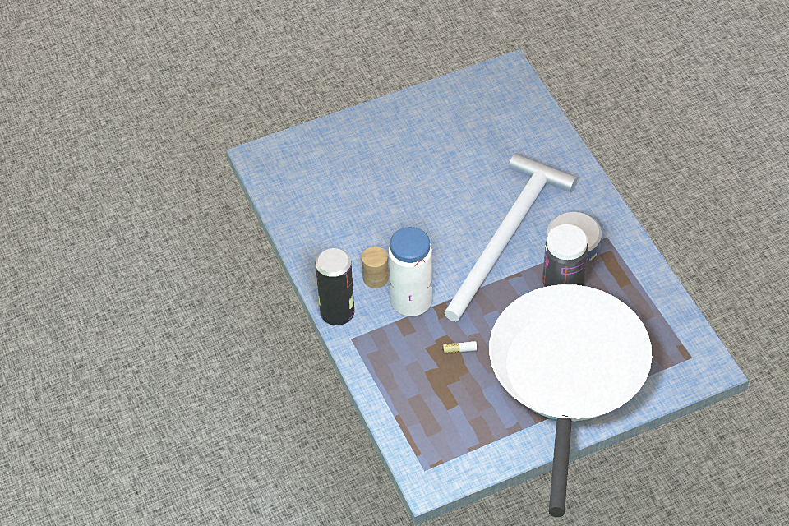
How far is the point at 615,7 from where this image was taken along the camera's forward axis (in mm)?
4072

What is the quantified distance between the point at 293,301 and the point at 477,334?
40.72 inches

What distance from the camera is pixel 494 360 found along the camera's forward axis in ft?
8.242

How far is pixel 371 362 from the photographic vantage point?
8.406ft

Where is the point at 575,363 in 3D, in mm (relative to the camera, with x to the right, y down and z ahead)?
(271, 151, 2548)

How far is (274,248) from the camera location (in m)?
2.715

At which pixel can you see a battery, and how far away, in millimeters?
(459, 347), 2560 millimeters

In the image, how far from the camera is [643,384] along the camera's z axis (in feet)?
8.119

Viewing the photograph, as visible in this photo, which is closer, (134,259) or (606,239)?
(606,239)

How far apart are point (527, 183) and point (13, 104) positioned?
162.6cm

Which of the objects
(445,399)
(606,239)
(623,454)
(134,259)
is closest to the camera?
(445,399)

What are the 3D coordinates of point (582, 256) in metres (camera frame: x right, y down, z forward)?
(0.283, -0.009, 2.561)

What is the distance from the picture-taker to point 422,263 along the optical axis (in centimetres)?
250.9

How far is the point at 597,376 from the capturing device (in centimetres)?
253.4

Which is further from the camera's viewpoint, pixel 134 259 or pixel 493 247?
pixel 134 259

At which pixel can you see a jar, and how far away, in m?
(410, 271), 2.515 m

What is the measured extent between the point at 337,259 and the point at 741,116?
162.9 cm

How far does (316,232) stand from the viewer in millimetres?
2717

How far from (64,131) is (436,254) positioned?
1.468 metres
